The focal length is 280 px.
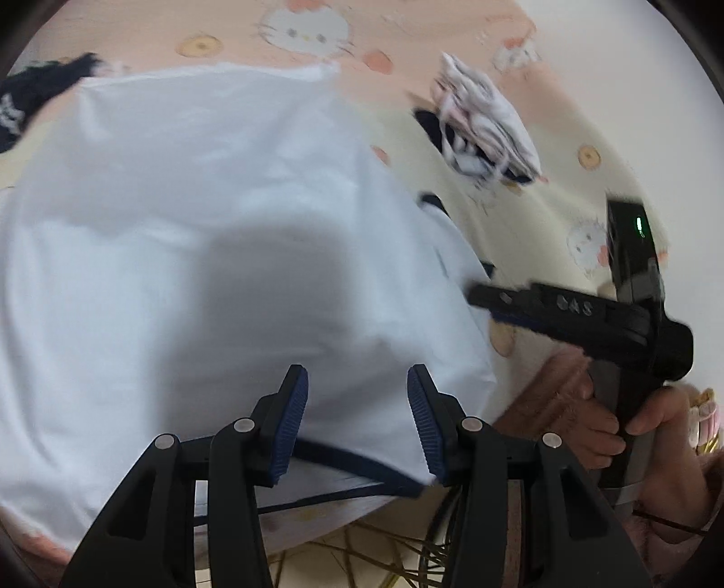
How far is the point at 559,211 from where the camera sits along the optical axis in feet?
1.404

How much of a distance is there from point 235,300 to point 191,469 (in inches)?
4.29

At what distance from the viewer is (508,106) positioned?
26.6cm

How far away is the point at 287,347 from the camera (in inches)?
6.17

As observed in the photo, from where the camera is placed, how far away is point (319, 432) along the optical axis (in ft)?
0.455

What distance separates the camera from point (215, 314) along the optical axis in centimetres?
14.7

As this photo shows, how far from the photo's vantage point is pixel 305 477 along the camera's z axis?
123 mm

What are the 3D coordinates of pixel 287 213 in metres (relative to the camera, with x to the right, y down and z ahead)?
(-0.052, -0.064, 0.194)

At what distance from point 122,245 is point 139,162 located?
0.088 meters

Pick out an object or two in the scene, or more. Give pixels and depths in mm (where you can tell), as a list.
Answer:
- dark navy garment (27,104)
- navy neck band (357,461)
- cartoon-cat blanket (556,203): 433 mm
- white T-shirt (203,235): 162 mm

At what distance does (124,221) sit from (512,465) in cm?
24.8

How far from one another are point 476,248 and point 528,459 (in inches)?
10.28

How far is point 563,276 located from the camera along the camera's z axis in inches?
14.12

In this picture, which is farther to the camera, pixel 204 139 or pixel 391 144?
pixel 391 144

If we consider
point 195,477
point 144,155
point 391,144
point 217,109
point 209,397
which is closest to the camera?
point 195,477

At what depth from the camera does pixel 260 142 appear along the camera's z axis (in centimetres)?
21.8

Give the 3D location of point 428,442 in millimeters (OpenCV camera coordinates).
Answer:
(24, 49, 84)

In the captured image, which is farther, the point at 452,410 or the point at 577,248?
the point at 577,248
